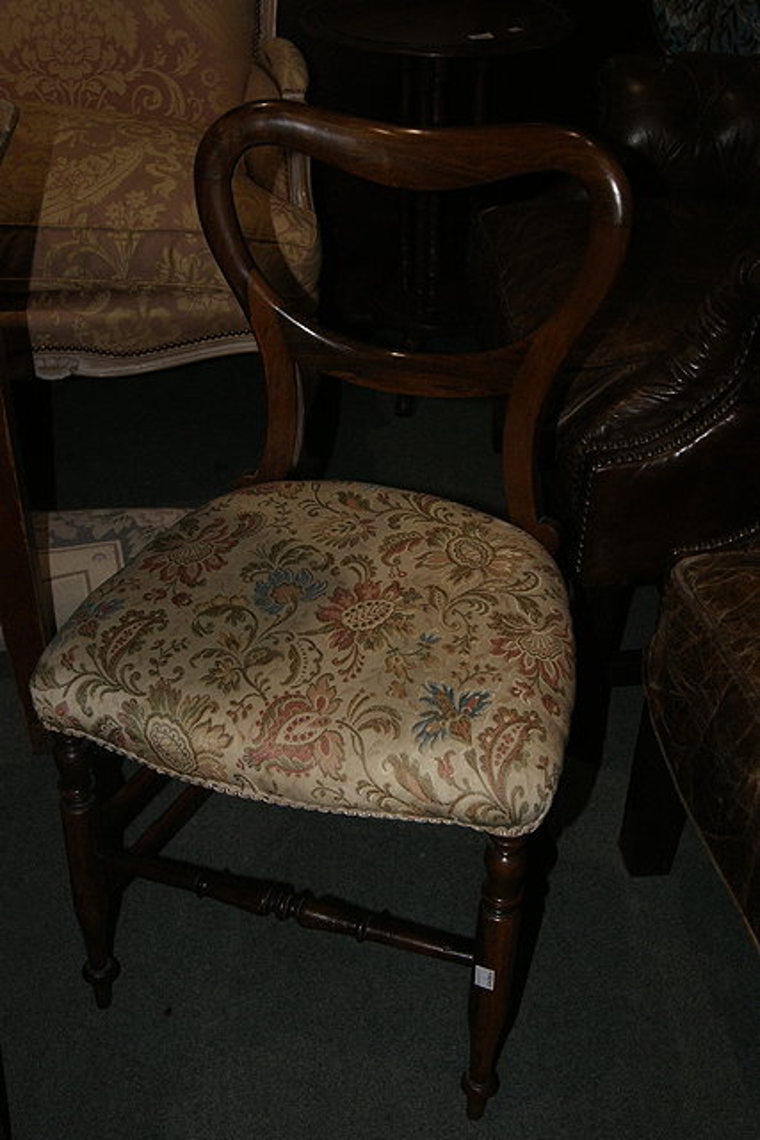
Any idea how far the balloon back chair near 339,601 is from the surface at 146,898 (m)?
Approx. 0.57 m.
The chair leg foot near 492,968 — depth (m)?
Approx. 1.73 m.
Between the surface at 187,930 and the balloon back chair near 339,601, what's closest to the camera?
The balloon back chair near 339,601.
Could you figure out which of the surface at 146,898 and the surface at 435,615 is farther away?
The surface at 146,898.
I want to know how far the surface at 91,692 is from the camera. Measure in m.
Approx. 1.69 m.
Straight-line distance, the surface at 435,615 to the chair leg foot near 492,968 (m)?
Approx. 0.37 m.
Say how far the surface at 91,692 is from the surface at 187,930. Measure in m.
Approx. 0.49 m.
